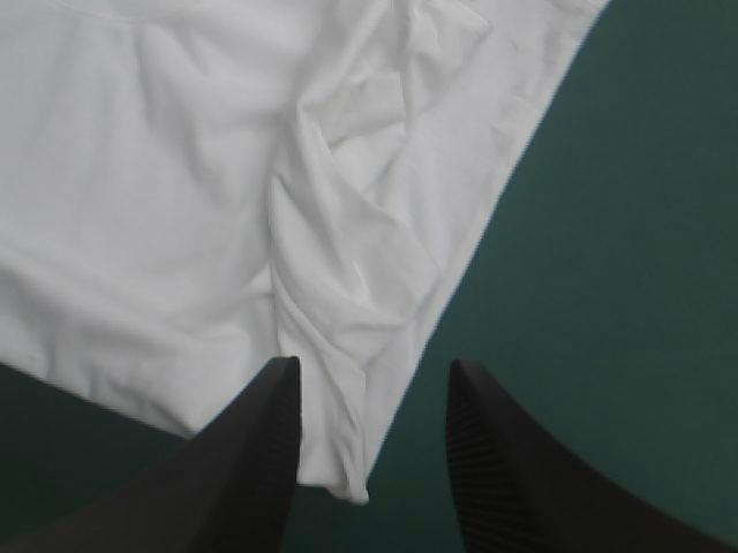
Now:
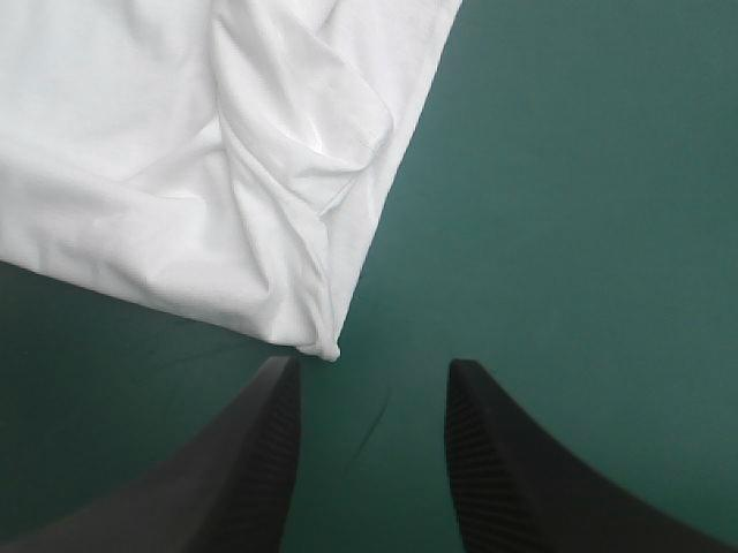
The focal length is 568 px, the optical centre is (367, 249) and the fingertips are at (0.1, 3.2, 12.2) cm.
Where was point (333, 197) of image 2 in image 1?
[375, 349]
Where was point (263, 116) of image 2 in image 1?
[313, 274]
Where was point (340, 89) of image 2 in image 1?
[390, 245]
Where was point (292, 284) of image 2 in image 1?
[327, 430]
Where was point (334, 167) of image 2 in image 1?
[379, 323]
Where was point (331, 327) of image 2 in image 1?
[362, 474]
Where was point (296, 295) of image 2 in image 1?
[330, 441]
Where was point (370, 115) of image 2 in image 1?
[418, 272]
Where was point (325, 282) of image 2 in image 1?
[360, 432]
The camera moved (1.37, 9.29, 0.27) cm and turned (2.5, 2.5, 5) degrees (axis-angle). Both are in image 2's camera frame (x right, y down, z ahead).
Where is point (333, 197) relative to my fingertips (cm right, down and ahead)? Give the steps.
Match in image 1: (375, 349)
Lens distortion: small
With the camera's turn undone = (375, 349) rotated by (-2.5, -2.5, -5) degrees = (360, 375)
Shift in y = 375 - 197 = 178 px
Pixels from centre = 375 - 249 = 126 px
Depth = (focal length × move down - pixels from centre × move ahead) / shift = (568 × 9.29 - 126 × 0.27) / 178 = (5276.72 - 34.02) / 178 = 5242.7 / 178 = 29.5 cm
Right of the camera = (x - centre x) × depth / focal length = (333 - 367) × 29.5 / 568 = -1.8 cm
Down from the camera = (y - centre y) × depth / focal length = (197 - 249) × 29.5 / 568 = -2.7 cm
Offset = (right, down, depth) - fingertips = (-1.8, -2.7, 29.5) - (0.1, 3.2, 12.2) = (-1.9, -5.9, 17.3) cm
If I closed now, would that point be between the fingertips? no
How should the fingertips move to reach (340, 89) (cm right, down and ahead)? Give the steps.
Match in image 1: (390, 245)
Lens distortion: small
With the camera's turn undone = (390, 245) rotated by (-2.5, -2.5, -5) degrees = (366, 269)
Shift in y = 269 - 89 = 180 px
Pixels from centre = 269 - 249 = 20 px
Depth = (focal length × move down - pixels from centre × move ahead) / shift = (568 × 9.29 - 20 × 0.27) / 180 = (5276.72 - 5.4) / 180 = 5271.32 / 180 = 29.3 cm
Right of the camera = (x - centre x) × depth / focal length = (340 - 367) × 29.3 / 568 = -1.4 cm
Down from the camera = (y - centre y) × depth / focal length = (89 - 249) × 29.3 / 568 = -8.3 cm
Offset = (right, down, depth) - fingertips = (-1.4, -8.3, 29.3) - (0.1, 3.2, 12.2) = (-1.5, -11.5, 17.1) cm
If I closed now, would that point be between the fingertips? no
